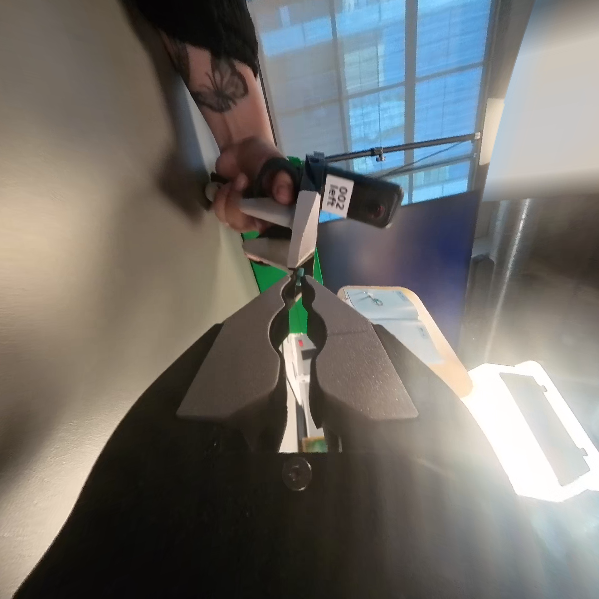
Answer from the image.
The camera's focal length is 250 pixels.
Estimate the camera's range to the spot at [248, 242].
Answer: It's 21.6 cm away.
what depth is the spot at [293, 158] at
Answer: Around 33.0 cm.
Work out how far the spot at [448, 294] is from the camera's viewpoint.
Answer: Its depth is about 173.6 cm.
